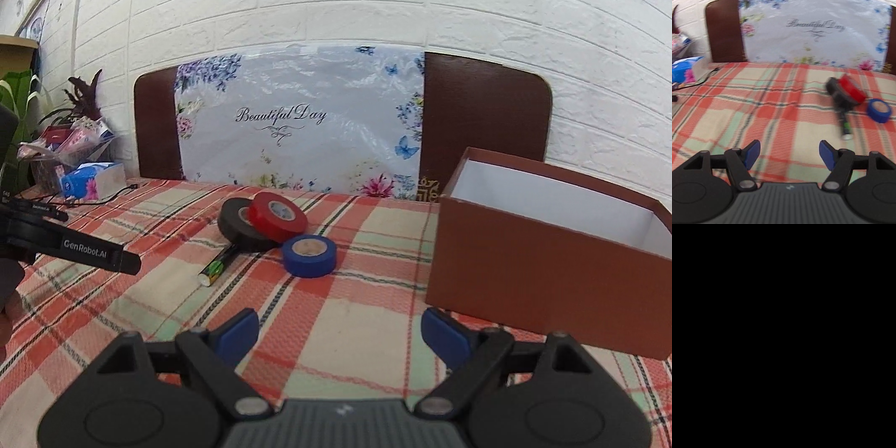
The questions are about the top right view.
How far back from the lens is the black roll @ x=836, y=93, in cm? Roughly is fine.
24
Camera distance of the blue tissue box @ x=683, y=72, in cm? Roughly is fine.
34
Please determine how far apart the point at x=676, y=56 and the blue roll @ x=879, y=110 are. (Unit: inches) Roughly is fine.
25
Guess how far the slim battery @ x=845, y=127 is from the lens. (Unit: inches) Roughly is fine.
8
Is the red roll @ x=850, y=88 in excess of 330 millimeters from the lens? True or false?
False.
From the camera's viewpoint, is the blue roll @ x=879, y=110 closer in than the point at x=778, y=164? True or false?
False.
